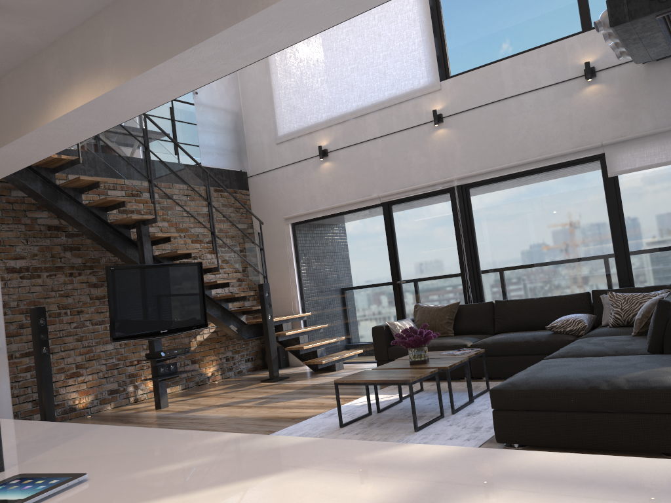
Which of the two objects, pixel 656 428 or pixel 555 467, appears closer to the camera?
pixel 555 467

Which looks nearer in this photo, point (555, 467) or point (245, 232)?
point (555, 467)

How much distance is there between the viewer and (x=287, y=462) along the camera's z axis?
106 centimetres

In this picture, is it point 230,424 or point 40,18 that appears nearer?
point 40,18

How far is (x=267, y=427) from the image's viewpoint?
4.59m

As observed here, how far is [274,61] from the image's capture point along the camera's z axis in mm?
8383

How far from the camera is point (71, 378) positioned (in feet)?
20.3

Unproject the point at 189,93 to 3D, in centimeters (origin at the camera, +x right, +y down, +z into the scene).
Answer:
(-240, -275, 958)

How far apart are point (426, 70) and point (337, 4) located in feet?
15.6

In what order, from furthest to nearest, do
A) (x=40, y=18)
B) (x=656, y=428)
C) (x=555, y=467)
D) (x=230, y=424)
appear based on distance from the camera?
(x=230, y=424) > (x=40, y=18) > (x=656, y=428) > (x=555, y=467)

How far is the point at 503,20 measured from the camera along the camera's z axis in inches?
255

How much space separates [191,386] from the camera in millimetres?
7433

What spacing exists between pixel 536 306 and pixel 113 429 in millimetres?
4974

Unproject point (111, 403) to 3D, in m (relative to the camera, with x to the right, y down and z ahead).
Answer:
(-2.51, 1.60, 6.52)

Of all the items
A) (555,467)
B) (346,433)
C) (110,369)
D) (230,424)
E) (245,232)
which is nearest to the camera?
(555,467)

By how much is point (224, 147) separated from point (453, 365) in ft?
17.5

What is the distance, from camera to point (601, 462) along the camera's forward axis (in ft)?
2.80

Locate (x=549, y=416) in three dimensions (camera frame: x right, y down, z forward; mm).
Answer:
(1145, 834, 3109)

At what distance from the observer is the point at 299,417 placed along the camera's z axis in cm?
481

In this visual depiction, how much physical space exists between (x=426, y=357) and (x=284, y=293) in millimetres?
4146

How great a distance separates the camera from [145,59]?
2932 millimetres

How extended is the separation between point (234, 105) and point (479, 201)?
406cm

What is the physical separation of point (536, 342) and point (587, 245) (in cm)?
155
